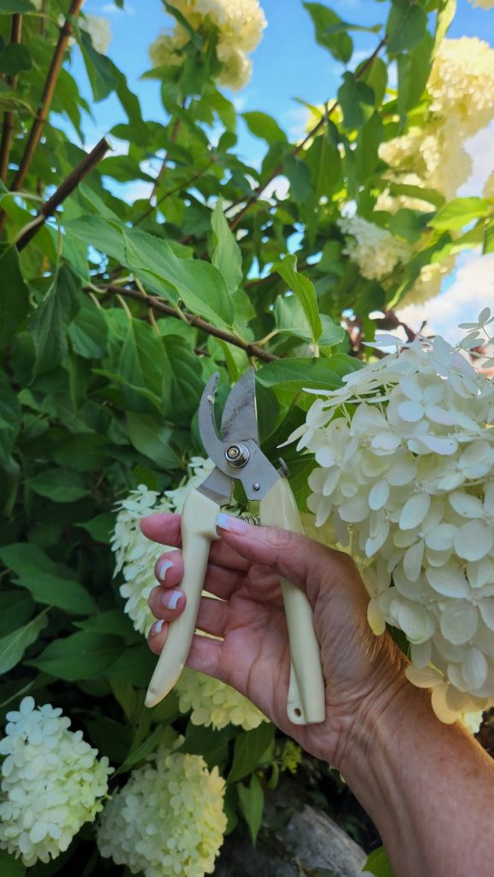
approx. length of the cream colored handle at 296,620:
13.0 centimeters
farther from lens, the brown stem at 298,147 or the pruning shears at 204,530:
the brown stem
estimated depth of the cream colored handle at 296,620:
51.8 centimeters
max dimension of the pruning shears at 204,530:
19.6 centimeters
